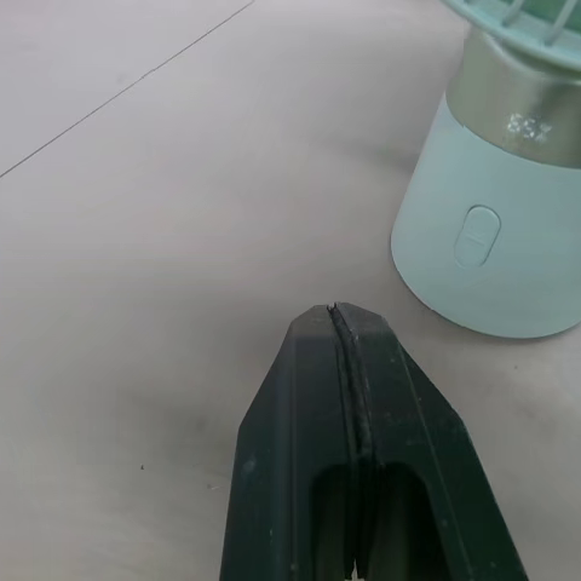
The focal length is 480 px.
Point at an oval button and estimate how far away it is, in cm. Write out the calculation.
Position in the image: (478, 234)
Edge pixels: (460, 231), (493, 244)
Size in the image = sqrt((493 - 460)**2 + (244 - 231)**2) = 35 px
Actual size ~ 1.0 cm
Depth = focal length * actual size / size in the image = 480 * 1.0 / 35 = 13.7 cm
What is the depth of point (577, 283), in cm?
14.5
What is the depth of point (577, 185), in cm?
12.4
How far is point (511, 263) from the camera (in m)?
0.140
